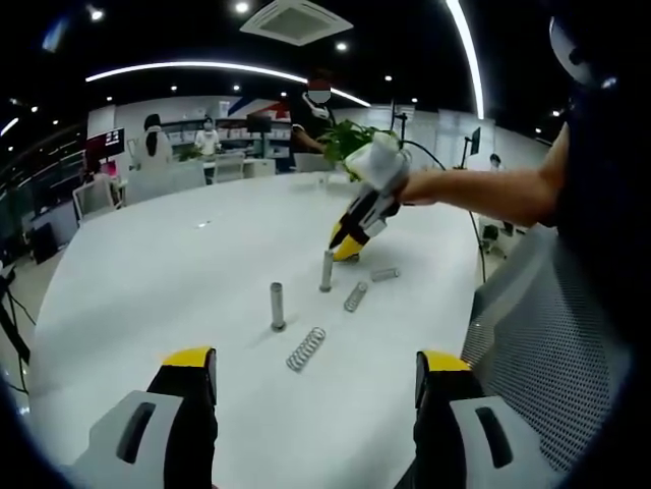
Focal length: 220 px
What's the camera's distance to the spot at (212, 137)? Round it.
290 centimeters.
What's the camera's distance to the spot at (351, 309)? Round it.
26 centimeters.
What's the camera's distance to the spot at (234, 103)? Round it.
390 centimeters.
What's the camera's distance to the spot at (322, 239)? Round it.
45 centimeters.
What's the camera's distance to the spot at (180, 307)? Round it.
23 centimeters.
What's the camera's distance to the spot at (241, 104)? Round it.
401 centimeters.
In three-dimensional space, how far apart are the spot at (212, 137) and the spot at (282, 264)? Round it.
367 centimeters.
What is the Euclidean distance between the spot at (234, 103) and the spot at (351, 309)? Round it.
554 centimeters.
